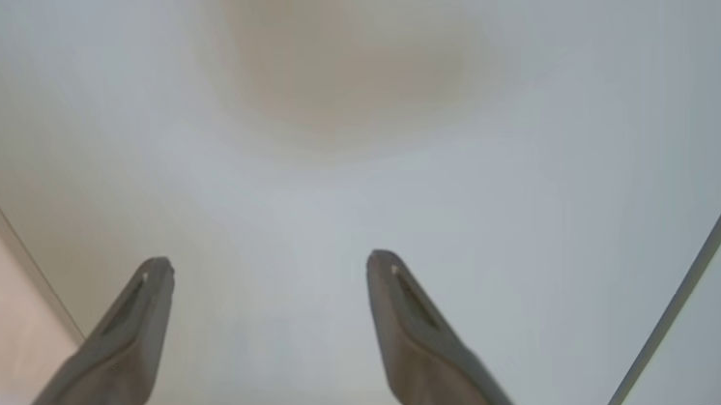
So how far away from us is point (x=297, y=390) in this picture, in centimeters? 37.7 cm
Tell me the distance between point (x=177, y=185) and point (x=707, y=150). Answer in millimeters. 275 mm
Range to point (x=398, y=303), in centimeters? 8.5 cm
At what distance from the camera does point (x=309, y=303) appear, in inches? 12.1 in
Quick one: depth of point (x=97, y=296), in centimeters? 27.5 cm
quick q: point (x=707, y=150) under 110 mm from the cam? no
